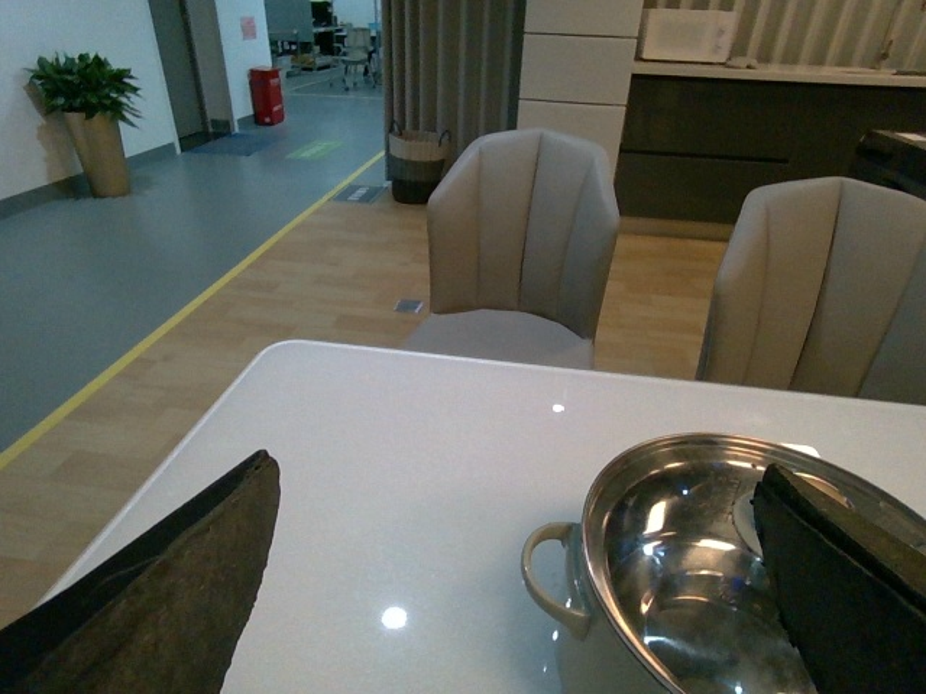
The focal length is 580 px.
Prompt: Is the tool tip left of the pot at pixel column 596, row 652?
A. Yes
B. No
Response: A

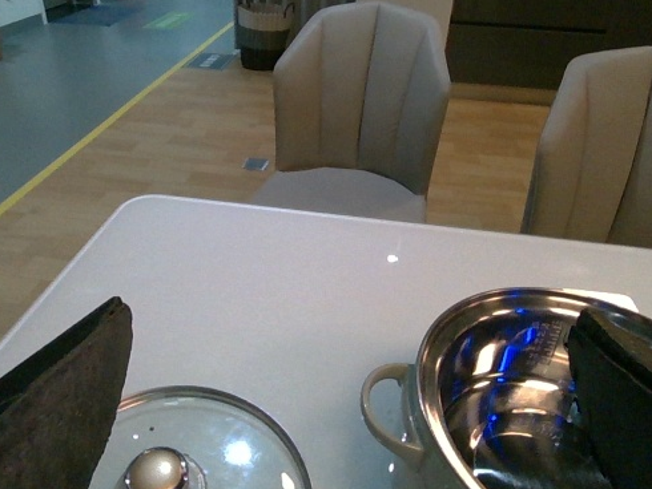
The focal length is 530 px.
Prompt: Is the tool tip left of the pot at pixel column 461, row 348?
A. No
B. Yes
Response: B

